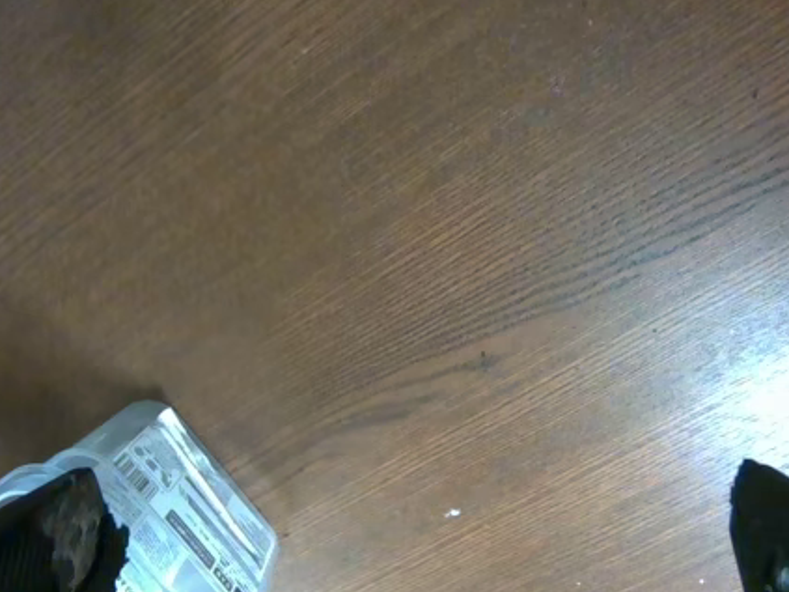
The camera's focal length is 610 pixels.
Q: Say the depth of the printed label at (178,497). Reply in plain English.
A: The printed label at (178,497) sits 270 millimeters from the camera.
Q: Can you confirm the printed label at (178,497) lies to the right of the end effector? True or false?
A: False
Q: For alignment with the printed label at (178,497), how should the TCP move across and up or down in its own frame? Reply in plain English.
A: To center the printed label at (178,497) on the tool axis, the gripper moves 98 millimeters left and 129 millimeters down.
